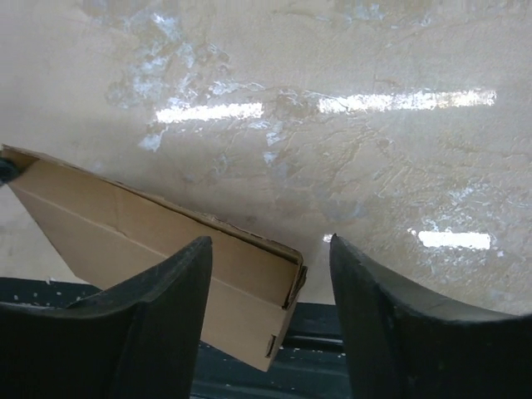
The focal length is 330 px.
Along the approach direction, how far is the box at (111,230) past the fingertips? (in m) 0.031
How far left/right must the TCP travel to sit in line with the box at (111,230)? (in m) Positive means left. 0.096
